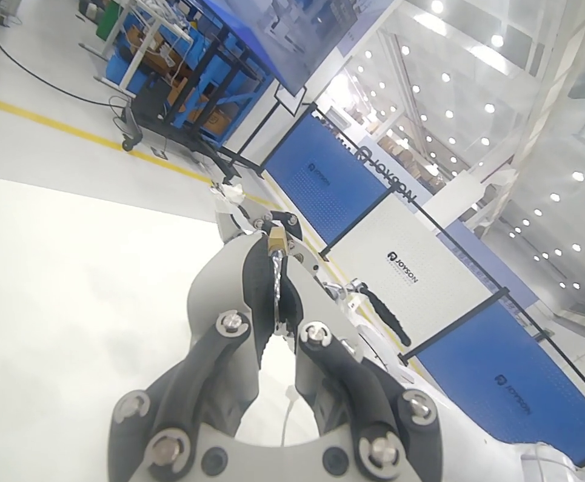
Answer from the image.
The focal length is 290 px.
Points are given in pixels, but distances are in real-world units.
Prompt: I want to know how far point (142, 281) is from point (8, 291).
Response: 0.17 meters

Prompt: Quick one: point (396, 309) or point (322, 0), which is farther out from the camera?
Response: point (396, 309)

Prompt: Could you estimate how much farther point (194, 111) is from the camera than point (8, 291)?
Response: 2.64 meters

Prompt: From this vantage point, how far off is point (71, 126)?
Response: 1.76 meters

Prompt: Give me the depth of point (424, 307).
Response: 2.94 meters

